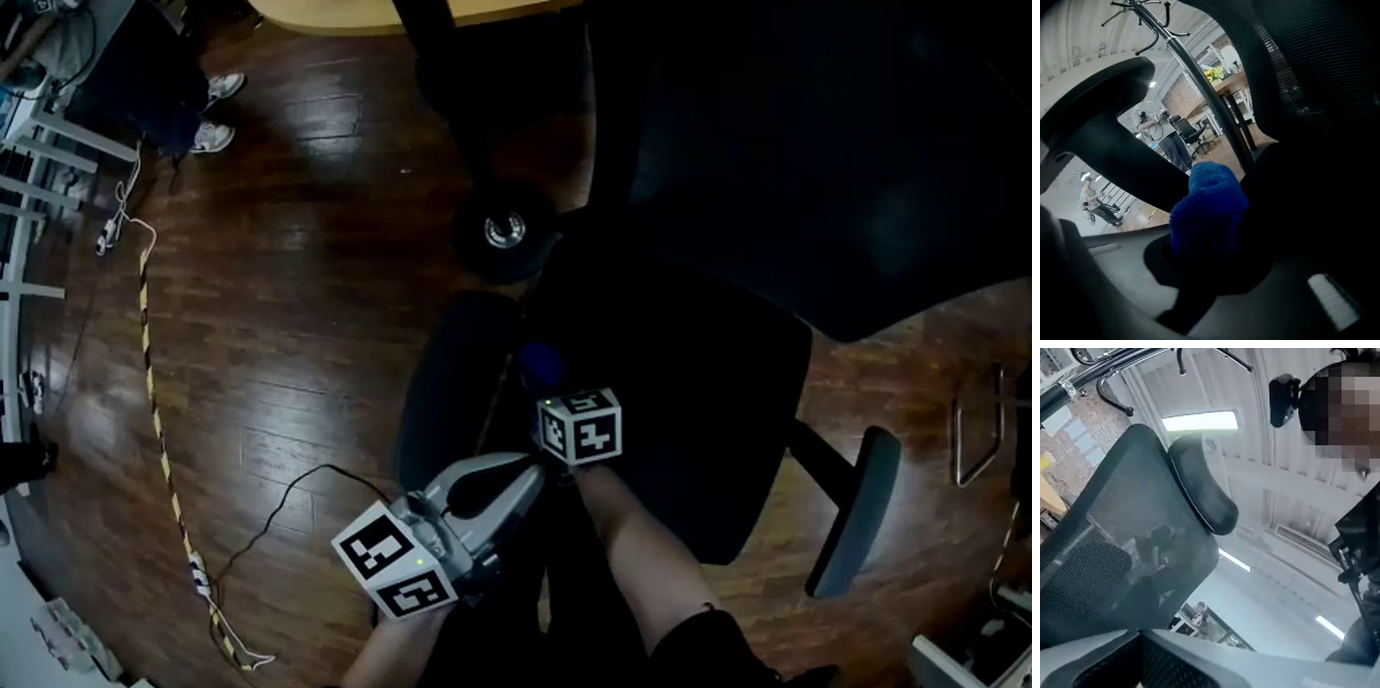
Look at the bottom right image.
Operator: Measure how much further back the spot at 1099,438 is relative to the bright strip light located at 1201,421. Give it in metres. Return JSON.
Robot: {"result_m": 0.36}
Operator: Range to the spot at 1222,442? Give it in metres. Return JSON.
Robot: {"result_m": 2.63}
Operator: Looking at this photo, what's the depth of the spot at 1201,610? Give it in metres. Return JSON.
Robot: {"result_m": 3.47}
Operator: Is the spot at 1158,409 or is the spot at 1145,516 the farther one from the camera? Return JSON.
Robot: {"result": "spot at 1158,409"}
